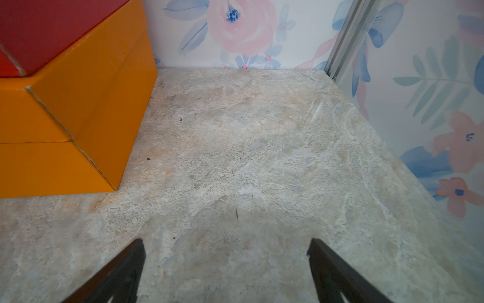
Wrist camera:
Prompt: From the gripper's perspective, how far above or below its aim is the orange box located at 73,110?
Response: Up 2.2 inches

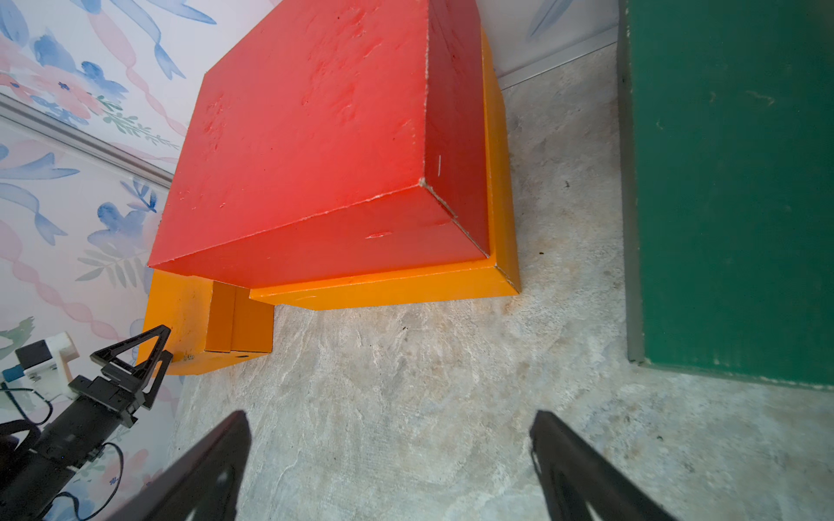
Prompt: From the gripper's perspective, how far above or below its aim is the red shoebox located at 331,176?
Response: Up 2.0 inches

